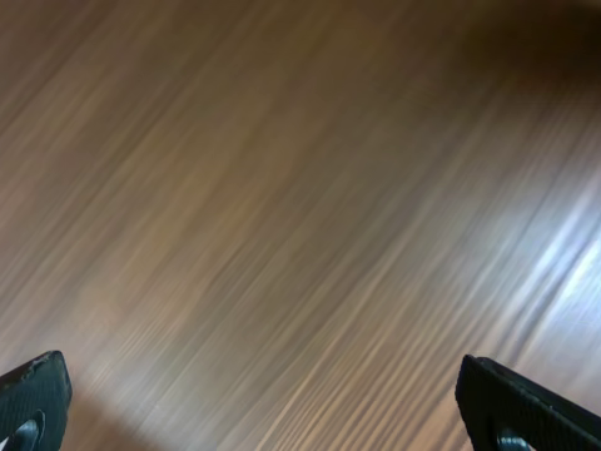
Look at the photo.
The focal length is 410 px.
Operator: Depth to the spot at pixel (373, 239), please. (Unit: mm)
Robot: about 378 mm
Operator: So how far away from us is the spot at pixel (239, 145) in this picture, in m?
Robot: about 0.387 m
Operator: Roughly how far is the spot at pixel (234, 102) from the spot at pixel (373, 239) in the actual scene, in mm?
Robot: about 187 mm
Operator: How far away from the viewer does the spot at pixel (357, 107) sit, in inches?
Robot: about 15.4 in
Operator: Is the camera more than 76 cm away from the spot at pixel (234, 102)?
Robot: no
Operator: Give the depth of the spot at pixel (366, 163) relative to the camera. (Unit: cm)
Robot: about 38.5 cm
